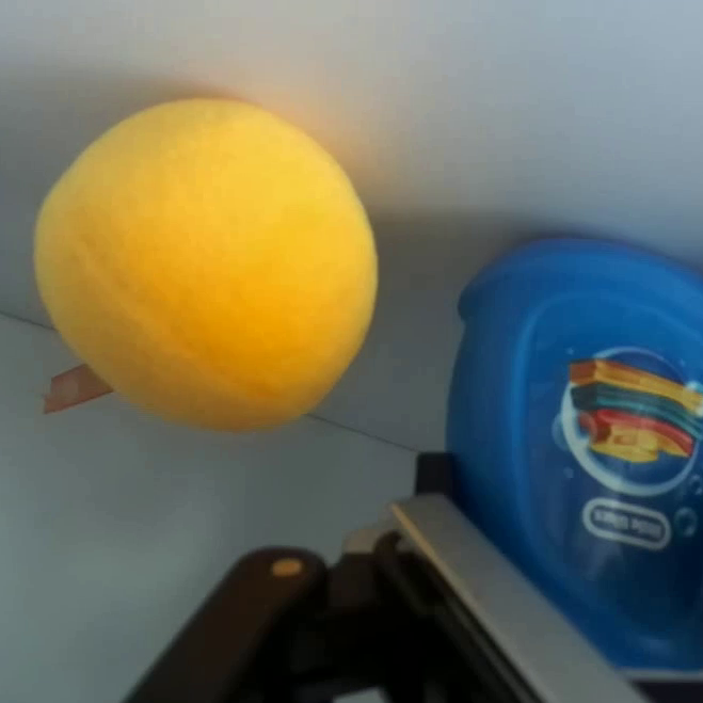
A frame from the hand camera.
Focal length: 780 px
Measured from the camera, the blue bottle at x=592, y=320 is 15 cm away.
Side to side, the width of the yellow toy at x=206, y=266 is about 6 cm.
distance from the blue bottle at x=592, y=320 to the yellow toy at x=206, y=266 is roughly 7 cm
